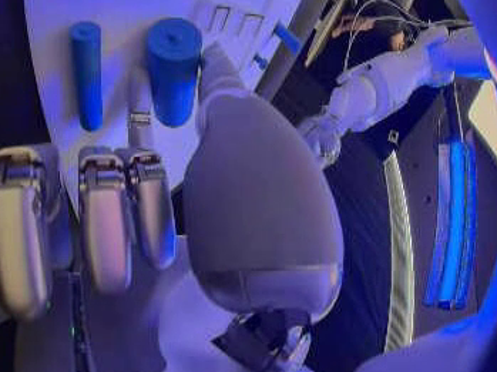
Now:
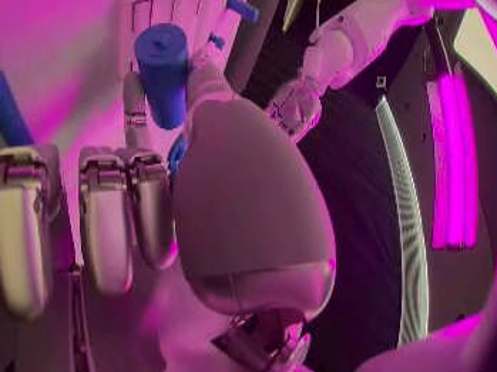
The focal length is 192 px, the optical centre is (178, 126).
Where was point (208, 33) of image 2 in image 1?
[254, 52]
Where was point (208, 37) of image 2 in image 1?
[253, 57]
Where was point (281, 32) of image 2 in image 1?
[303, 66]
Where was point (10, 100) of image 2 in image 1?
[97, 55]
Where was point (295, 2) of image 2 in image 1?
[322, 40]
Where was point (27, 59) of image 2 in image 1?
[114, 22]
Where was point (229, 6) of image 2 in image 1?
[276, 32]
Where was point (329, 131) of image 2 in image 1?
[337, 175]
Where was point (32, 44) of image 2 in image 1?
[122, 10]
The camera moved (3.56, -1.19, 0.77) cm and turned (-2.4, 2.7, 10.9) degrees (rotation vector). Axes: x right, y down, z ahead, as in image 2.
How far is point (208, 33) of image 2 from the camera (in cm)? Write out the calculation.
In image 1: (254, 52)
Lens distortion: too large to triangulate
Depth by eye ~ 23.2 cm
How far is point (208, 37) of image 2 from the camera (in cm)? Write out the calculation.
In image 1: (253, 57)
Lens distortion: too large to triangulate
Depth by eye ~ 23.5 cm
